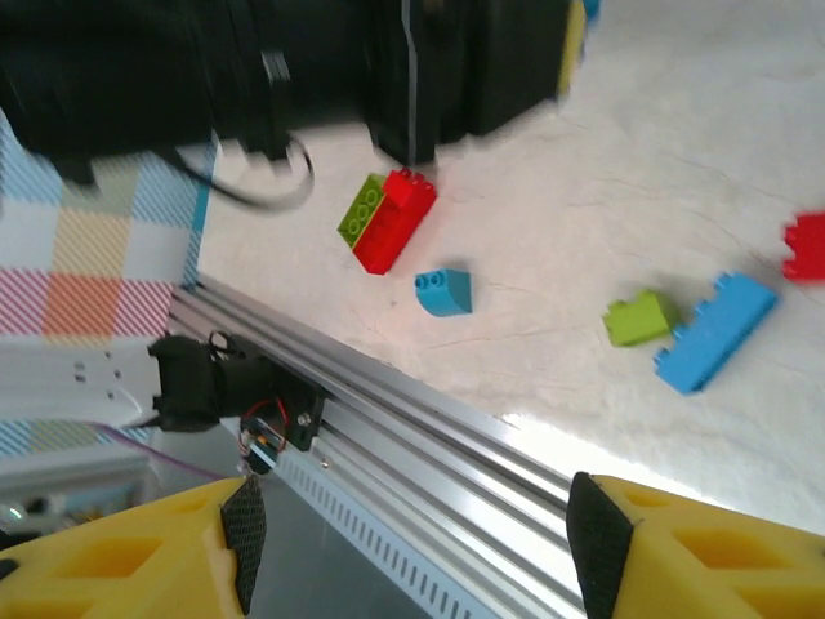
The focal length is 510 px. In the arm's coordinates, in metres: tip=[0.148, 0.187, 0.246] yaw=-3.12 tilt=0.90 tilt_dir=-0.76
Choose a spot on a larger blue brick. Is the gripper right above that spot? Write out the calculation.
Larger blue brick: pixel (723, 323)
Going straight down, the gripper lands at: (713, 412)
Error right in the image ~ 0.015 m
Error up in the image ~ 0.046 m
Image right, in the arm's axes = (cos(yaw), sin(yaw)) = (cos(-3.12), sin(-3.12)) = (-1.000, -0.022)
Image up, in the arm's axes = (-sin(yaw), cos(yaw)) = (0.022, -1.000)
Move = error right * image right + error up * image up = 0.015 * (-1.000, -0.022) + 0.046 * (0.022, -1.000) = (-0.014, -0.046) m
New position = tip + move = (0.148, 0.187) + (-0.014, -0.046) = (0.134, 0.141) m
Length of the move = sqrt((-0.014)**2 + (-0.046)**2) = 0.048 m
Lined up (within 0.02 m)? 0.048 >= 0.02, so no
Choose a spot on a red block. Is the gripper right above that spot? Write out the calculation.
Red block: pixel (806, 235)
Going straight down, the gripper lands at: (713, 412)
Error right in the image ~ 0.050 m
Error up in the image ~ 0.082 m
Image right, in the arm's axes = (cos(yaw), sin(yaw)) = (cos(-3.12), sin(-3.12)) = (-1.000, -0.022)
Image up, in the arm's axes = (-sin(yaw), cos(yaw)) = (0.022, -1.000)
Move = error right * image right + error up * image up = 0.050 * (-1.000, -0.022) + 0.082 * (0.022, -1.000) = (-0.048, -0.083) m
New position = tip + move = (0.148, 0.187) + (-0.048, -0.083) = (0.100, 0.104) m
Length of the move = sqrt((-0.048)**2 + (-0.083)**2) = 0.096 m
Lined up (within 0.02 m)? 0.096 >= 0.02, so no
